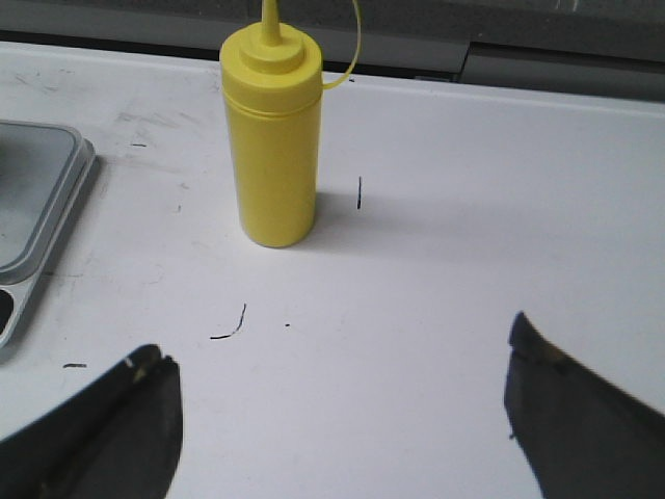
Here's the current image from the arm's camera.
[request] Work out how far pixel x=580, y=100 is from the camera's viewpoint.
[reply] ~0.549 meters
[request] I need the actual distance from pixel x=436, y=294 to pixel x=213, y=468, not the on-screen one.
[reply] ~0.203 meters
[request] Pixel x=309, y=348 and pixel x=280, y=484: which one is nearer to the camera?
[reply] Pixel x=280, y=484
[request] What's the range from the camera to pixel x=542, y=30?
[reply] ~0.490 meters
